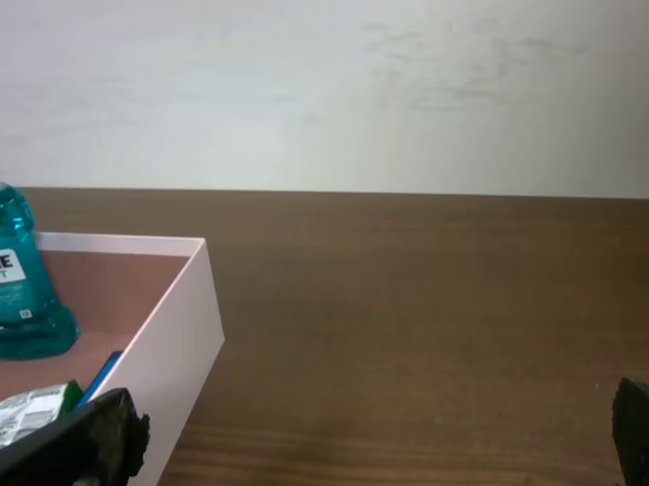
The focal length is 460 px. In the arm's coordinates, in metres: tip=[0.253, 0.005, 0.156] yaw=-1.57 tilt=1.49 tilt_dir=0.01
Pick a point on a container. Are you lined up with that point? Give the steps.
Container: pixel (184, 332)
Where the gripper would land if lowered vertically: below the image
Offset right in the image ≈ -0.109 m
Offset up in the image ≈ 0.156 m
Image right, in the arm's axes = (cos(yaw), sin(yaw)) = (cos(-1.57), sin(-1.57)) = (0.001, -1.000)
Image up, in the arm's axes = (-sin(yaw), cos(yaw)) = (1.000, 0.001)
Move = offset right × image right + offset up × image up = -0.109 × (0.001, -1.000) + 0.156 × (1.000, 0.001) = (0.156, 0.109) m
New position = tip + move = (0.253, 0.005) + (0.156, 0.109) = (0.409, 0.114) m
Distance to move = √(0.156² + 0.109²) = 0.190 m
Lined up (within 0.02 m)? 0.190 ≥ 0.02, so no
